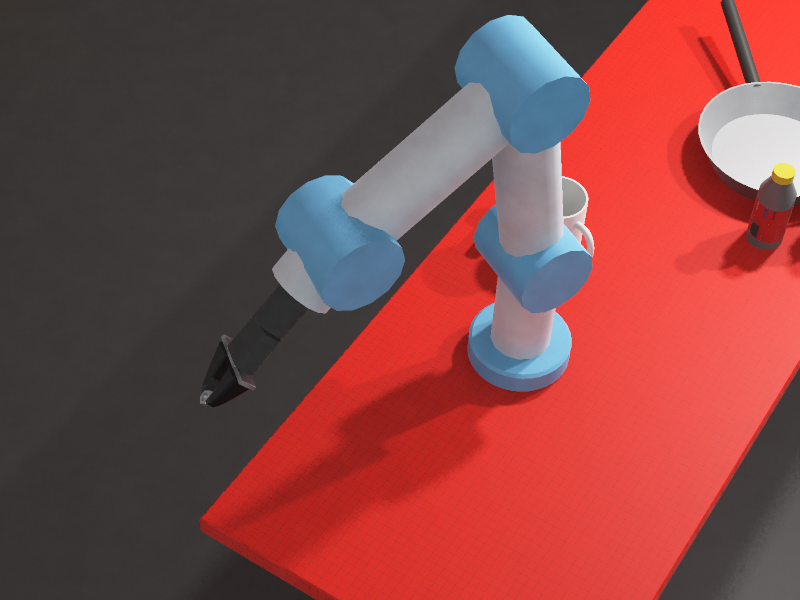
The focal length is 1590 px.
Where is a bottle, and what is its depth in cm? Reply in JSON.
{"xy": [772, 208], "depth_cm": 217.2}
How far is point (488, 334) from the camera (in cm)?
207.2
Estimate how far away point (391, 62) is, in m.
3.52
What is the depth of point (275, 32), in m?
3.58
